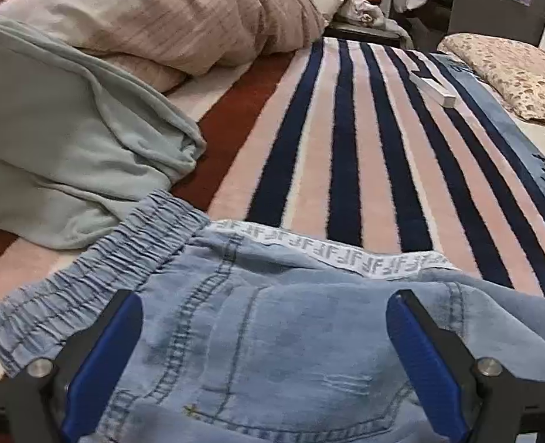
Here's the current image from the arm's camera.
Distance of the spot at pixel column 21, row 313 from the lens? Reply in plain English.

Somewhere near 160 mm.

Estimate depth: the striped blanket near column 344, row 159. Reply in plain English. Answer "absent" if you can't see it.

410 mm from the camera.

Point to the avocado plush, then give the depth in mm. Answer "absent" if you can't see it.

absent

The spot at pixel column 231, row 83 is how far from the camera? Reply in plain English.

It's about 587 mm away.

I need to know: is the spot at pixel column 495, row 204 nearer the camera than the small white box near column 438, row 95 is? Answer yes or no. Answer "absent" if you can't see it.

Yes.

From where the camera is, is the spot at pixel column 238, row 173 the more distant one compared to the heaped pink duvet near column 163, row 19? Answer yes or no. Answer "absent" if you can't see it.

No.

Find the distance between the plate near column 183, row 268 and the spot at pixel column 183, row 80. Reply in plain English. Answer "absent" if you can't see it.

absent

